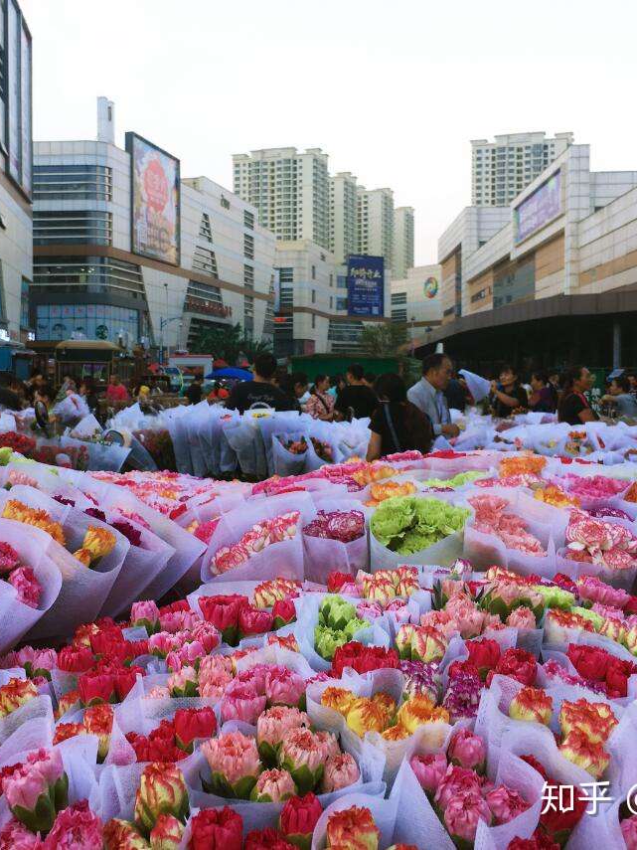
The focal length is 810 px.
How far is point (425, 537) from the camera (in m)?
2.31
